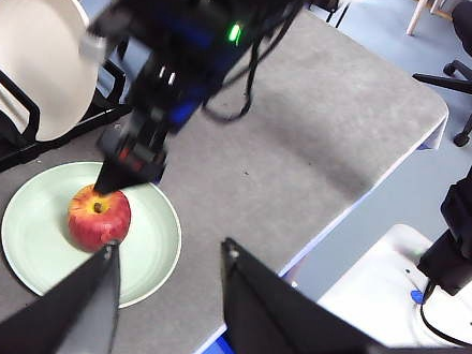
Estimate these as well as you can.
Question: do i go right to grab the green plate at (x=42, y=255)? (yes/no)
Answer: No

Question: Please tell me the depth of the green plate as seen from the camera.
Answer: I'd estimate 0.537 meters.

Question: the depth at the apple?
Answer: Maybe 0.519 meters.

